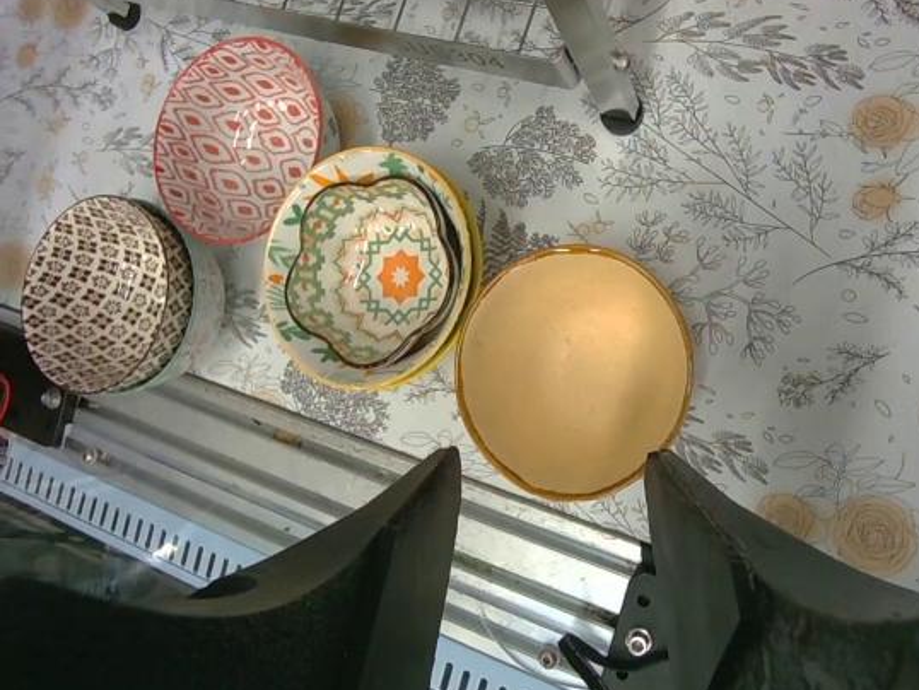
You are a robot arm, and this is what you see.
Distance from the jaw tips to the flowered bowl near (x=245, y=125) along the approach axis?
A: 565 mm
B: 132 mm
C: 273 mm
C
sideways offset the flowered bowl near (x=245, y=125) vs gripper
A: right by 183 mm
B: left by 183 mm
B
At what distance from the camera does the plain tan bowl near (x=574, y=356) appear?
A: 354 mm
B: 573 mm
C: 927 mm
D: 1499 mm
A
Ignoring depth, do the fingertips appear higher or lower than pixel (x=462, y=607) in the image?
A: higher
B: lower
A
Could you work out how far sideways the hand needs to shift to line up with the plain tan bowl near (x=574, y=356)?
Right by 12 mm.
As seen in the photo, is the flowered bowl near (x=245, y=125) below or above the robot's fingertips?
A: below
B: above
B
